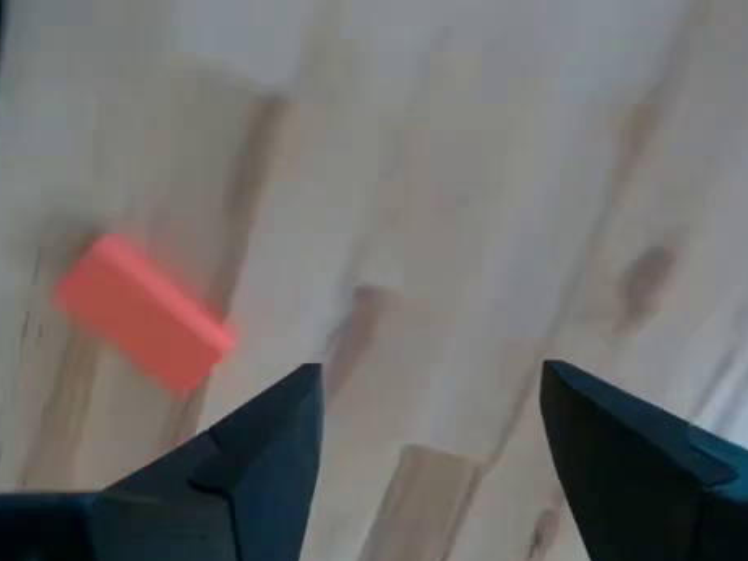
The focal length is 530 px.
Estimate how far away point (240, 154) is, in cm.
19.1
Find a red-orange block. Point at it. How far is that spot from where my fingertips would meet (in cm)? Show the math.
Where the fingertips would meet: at (440, 382), depth ~ 10.9 cm
Red-orange block: at (120, 297), depth ~ 18.8 cm
Ahead = object depth - fingertip depth = 18.8 - 10.9 = 7.9 cm
Right of the fingertips ~ -10.7 cm
Down from the fingertips ~ -1.7 cm
Straight-line distance = sqrt(ahead**2 + right**2 + down**2) = sqrt(7.9**2 + (-10.7)**2 + (-1.7)**2) = 13.4 cm
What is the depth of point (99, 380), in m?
0.214
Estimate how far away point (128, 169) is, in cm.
18.9
